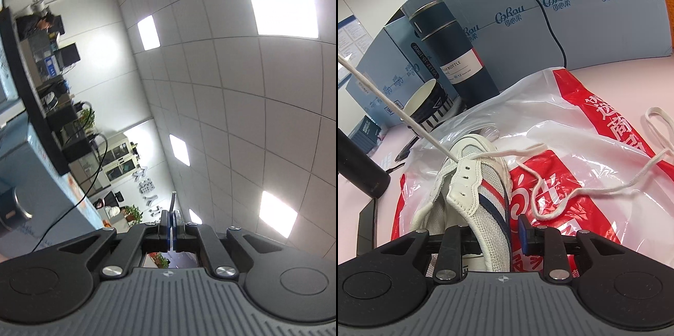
Which is nearer in depth, the shoe at (480, 196) or pixel (628, 105)? Use a full sentence. Answer: Of the shoe at (480, 196) and pixel (628, 105), the lower depth value goes to the shoe at (480, 196).
Relative to the tall navy flask at (456, 49), how far back does pixel (358, 46) sit? Measure in cm. Use a full sentence. Answer: The range offset of pixel (358, 46) beyond the tall navy flask at (456, 49) is 121.0 centimetres.
Estimate how far from the lens the striped paper cup at (430, 106) is. Measure in cm. Use a full sentence. Answer: From the look of it, the striped paper cup at (430, 106) is 33.7 centimetres from the camera.
From the camera, how far is the pale pink table at (637, 85)? Measure in cm. Use a full sentence. Answer: From the look of it, the pale pink table at (637, 85) is 22.6 centimetres from the camera.
Give me the depth of the crinkled red-and-white plastic bag at (598, 160). Measure in cm. Use a full sentence. Answer: The camera is separated from the crinkled red-and-white plastic bag at (598, 160) by 17.9 centimetres.
